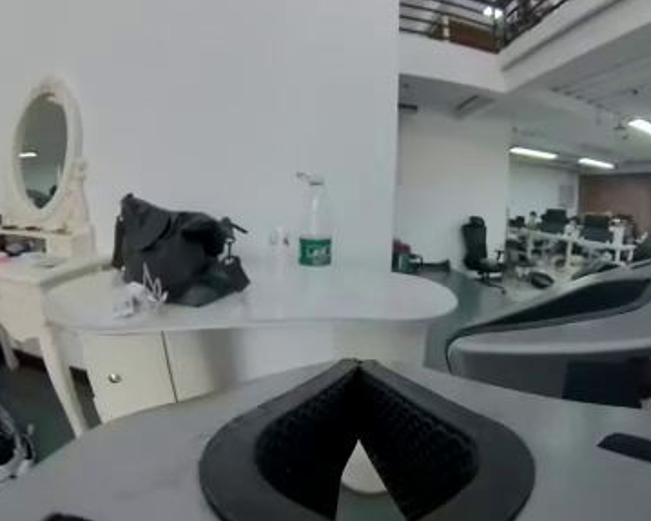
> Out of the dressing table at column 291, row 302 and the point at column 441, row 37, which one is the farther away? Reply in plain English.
The point at column 441, row 37 is farther.
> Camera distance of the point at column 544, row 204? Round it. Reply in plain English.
Depth: 449 cm.
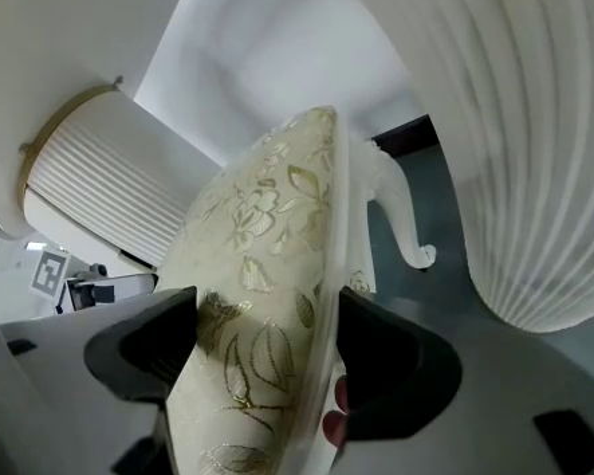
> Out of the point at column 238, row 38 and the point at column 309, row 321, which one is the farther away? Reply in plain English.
The point at column 238, row 38 is farther.
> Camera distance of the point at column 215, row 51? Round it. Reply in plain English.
Depth: 37 cm.
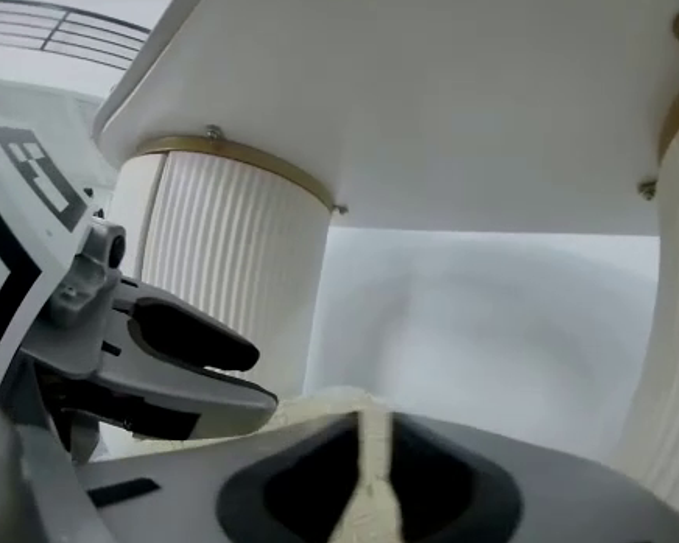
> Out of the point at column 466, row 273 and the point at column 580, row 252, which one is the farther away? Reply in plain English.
The point at column 466, row 273 is farther.
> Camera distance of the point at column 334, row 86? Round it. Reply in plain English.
Depth: 16 cm.
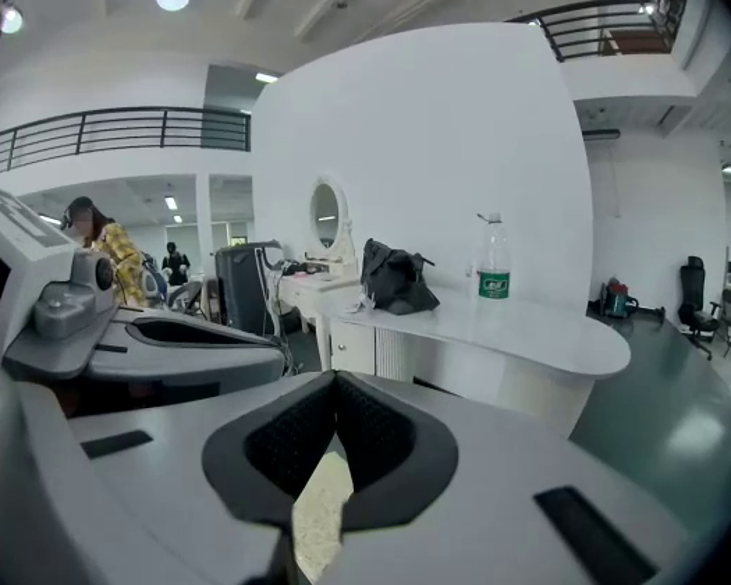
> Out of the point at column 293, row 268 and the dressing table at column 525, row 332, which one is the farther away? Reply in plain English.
The point at column 293, row 268 is farther.
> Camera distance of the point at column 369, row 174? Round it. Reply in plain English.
Depth: 128 cm.
